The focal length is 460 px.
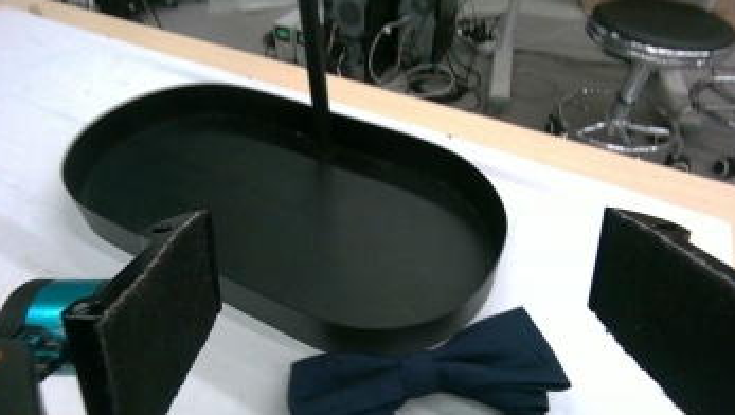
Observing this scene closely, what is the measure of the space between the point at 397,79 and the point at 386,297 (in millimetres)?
1560

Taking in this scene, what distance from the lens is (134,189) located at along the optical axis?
1.045 ft

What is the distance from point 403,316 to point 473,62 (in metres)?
1.772

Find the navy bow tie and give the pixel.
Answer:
[437,380]

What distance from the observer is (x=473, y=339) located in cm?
21.1

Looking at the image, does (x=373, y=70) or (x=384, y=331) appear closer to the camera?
(x=384, y=331)

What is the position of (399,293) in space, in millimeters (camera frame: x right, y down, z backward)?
(18, 48, -259)

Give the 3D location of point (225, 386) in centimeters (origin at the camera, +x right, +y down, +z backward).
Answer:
(-6.8, 8.6, -21.8)

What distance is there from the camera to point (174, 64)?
454 mm

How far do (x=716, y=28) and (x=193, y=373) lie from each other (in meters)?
1.303

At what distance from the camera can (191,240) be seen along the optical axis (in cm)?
8.5

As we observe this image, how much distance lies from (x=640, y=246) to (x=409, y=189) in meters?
0.237

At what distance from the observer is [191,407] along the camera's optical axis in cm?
21.0

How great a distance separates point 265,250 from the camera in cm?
27.9

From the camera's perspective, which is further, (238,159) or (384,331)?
(238,159)

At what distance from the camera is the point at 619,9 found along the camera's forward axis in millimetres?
1137

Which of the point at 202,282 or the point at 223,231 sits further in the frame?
the point at 223,231

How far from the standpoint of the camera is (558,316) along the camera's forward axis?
25.1 cm

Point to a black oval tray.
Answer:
(130, 225)
